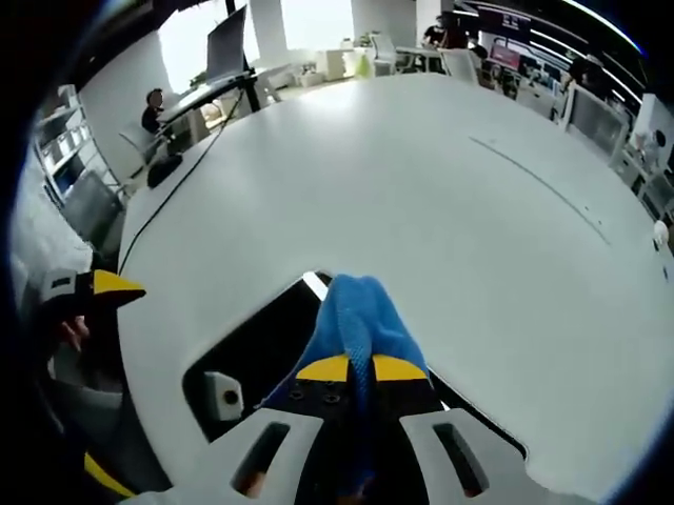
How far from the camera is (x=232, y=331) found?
0.15m

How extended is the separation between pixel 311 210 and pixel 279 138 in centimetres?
20.3

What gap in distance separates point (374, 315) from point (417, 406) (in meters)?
0.06

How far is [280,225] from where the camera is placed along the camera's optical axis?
0.668 feet

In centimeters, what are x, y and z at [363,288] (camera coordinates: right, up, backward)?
(0.7, -1.8, -12.9)

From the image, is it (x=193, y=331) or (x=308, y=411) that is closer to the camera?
(x=308, y=411)

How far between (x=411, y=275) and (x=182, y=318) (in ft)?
0.67

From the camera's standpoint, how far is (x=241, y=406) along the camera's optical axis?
114 mm

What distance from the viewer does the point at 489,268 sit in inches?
6.39

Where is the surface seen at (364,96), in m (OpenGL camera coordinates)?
(0.032, 0.381, -0.423)

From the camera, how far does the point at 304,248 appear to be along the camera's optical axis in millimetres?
186

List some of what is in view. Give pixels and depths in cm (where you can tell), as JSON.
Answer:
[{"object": "mirror", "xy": [258, 342]}, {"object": "black cable", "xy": [169, 200]}, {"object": "cloth", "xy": [356, 310], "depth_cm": 11.7}]

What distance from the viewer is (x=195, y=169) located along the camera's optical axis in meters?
0.31

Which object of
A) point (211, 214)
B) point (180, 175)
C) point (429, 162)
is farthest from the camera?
point (180, 175)

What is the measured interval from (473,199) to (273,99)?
204.8cm

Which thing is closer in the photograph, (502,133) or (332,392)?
(332,392)

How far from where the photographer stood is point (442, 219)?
0.637 ft

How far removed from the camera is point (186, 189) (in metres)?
0.27
